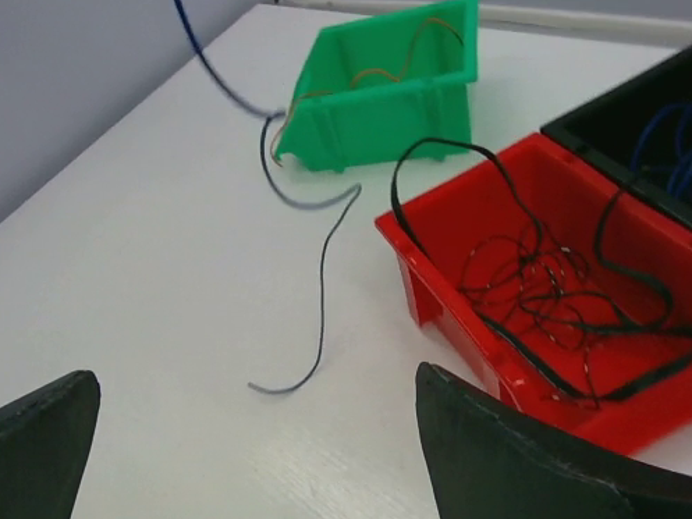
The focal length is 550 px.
Q1. What's the length of the vector from the green bin at (352, 116) to the black bin at (666, 103)?
A1. approx 214 millimeters

Q2. Which would the camera see as farther away: the black bin at (666, 103) or the green bin at (352, 116)?
A2. The green bin sits farther back.

Q3. Would you mind estimating how wide the green bin at (352, 116) is?
A3. About 146 millimeters across.

